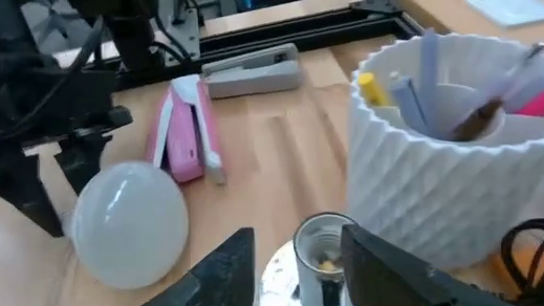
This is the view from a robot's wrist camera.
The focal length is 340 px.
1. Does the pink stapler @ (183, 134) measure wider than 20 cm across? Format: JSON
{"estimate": false}
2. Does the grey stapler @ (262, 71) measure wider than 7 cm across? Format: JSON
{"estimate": false}
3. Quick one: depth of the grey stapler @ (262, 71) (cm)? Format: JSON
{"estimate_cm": 42}
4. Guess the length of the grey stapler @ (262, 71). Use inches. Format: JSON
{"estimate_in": 5}
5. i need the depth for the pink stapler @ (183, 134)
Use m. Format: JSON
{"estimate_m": 0.35}
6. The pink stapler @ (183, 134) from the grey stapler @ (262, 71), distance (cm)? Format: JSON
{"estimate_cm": 14}
